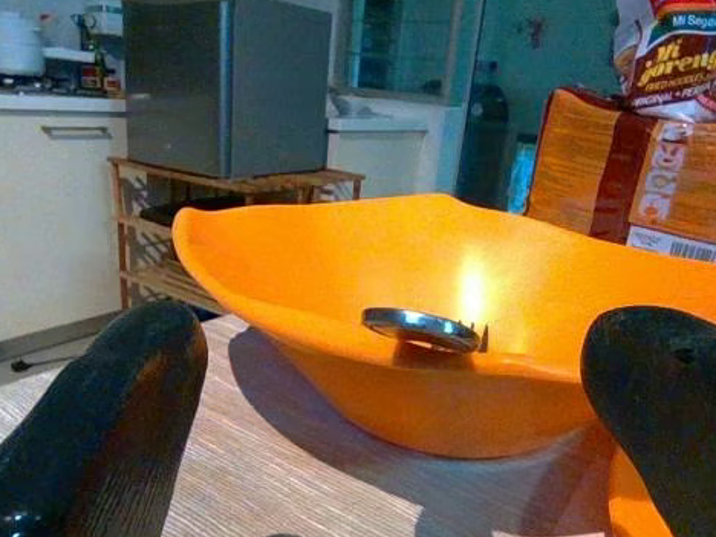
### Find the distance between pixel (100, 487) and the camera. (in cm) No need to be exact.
around 6cm

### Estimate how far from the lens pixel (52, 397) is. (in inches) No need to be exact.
around 3in

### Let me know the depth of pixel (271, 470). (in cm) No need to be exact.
around 19cm

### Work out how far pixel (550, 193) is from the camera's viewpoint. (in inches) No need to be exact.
around 21in

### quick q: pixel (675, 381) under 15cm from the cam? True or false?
true

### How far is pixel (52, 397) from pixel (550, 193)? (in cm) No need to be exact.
around 51cm

